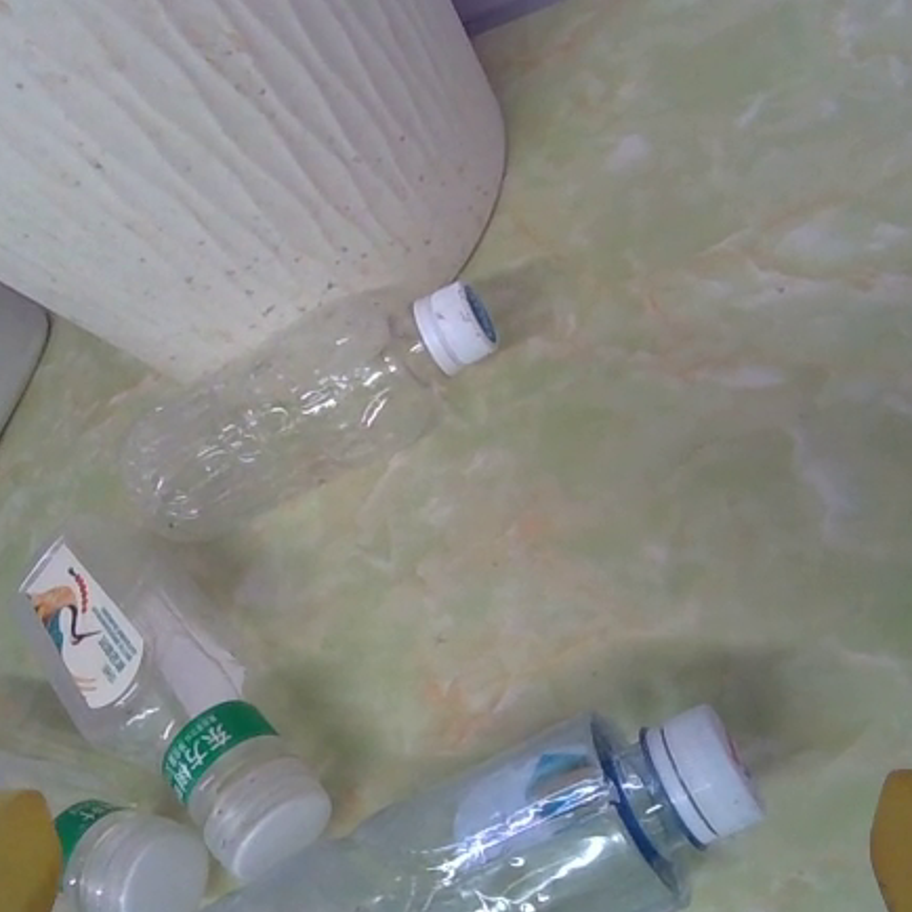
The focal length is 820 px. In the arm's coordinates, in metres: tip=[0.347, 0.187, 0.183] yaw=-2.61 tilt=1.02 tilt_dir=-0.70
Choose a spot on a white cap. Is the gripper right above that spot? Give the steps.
White cap: pixel (690, 751)
Where the gripper would land: (760, 890)
Gap right in the image ≈ -0.003 m
Gap up in the image ≈ 0.030 m
Image right, in the arm's axes = (cos(yaw), sin(yaw)) = (cos(-2.61), sin(-2.61)) = (-0.862, -0.507)
Image up, in the arm's axes = (-sin(yaw), cos(yaw)) = (0.507, -0.862)
Move = gap right × image right + gap up × image up = -0.003 × (-0.862, -0.507) + 0.030 × (0.507, -0.862) = (0.018, -0.024) m
New position = tip + move = (0.347, 0.187) + (0.018, -0.024) = (0.365, 0.163) m
Length of the move = √(0.018² + (-0.024)²) = 0.030 m
Lined up (within 0.02 m)? 0.030 ≥ 0.02, so no
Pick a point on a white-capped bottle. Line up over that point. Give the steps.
White-capped bottle: pixel (337, 394)
Where the gripper would land: (760, 890)
Gap right in the image ≈ -0.106 m
Gap up in the image ≈ 0.168 m
Image right, in the arm's axes = (cos(yaw), sin(yaw)) = (cos(-2.61), sin(-2.61)) = (-0.862, -0.507)
Image up, in the arm's axes = (-sin(yaw), cos(yaw)) = (0.507, -0.862)
Move = gap right × image right + gap up × image up = -0.106 × (-0.862, -0.507) + 0.168 × (0.507, -0.862) = (0.177, -0.091) m
New position = tip + move = (0.347, 0.187) + (0.177, -0.091) = (0.524, 0.096) m
Length of the move = √(0.177² + (-0.091)²) = 0.199 m
Lined up to begin with (within 0.02 m)? 0.199 ≥ 0.02, so no
